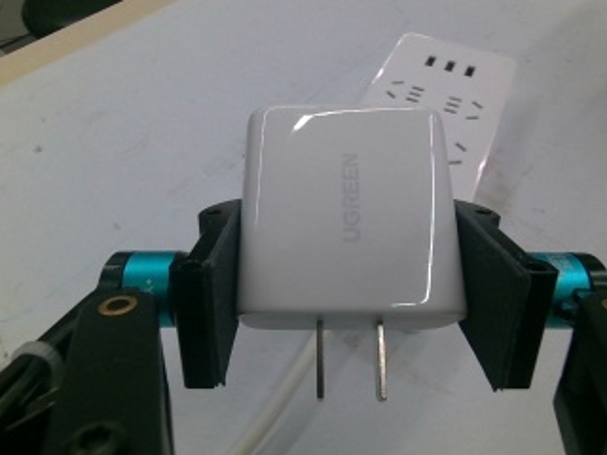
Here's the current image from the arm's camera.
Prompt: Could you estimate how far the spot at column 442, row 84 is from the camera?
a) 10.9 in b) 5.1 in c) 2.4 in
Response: a

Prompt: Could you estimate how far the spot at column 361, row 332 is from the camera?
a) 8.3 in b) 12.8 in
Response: a

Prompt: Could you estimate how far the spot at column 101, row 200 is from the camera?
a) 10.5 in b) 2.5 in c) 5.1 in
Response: a

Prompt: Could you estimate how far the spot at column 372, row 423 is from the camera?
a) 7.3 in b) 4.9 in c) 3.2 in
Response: a

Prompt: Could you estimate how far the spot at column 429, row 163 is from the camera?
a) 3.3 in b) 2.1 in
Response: a

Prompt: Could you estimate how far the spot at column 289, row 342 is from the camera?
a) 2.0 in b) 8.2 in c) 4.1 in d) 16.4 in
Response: b

